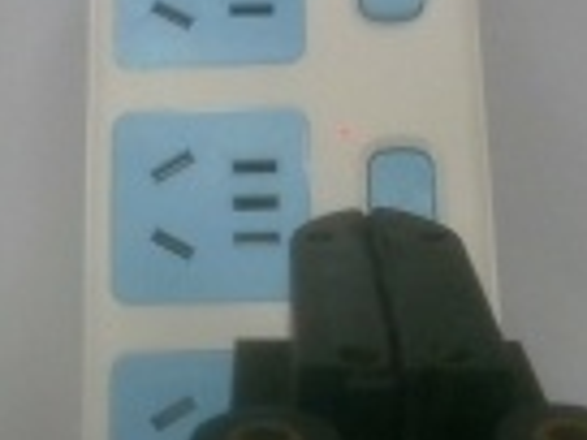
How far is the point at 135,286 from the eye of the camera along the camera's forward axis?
160 mm

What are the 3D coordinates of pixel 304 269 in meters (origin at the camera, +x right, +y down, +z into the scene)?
(0.001, 0.005, 0.104)

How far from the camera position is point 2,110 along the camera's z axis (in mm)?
197

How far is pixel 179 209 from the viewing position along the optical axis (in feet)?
0.54

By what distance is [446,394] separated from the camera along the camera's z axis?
0.270 ft

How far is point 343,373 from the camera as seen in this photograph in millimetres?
83

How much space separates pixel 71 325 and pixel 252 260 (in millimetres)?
48

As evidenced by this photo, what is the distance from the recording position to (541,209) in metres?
0.19

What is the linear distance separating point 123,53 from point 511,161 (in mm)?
82

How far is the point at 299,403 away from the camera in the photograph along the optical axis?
0.273 feet

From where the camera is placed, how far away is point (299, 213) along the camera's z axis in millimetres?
163

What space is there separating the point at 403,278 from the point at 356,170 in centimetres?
6.6

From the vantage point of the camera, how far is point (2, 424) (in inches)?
7.26

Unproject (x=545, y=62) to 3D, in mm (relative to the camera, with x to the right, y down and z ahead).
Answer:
(53, -33, 200)

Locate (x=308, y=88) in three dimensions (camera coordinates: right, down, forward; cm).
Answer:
(0.3, -2.3, 16.8)
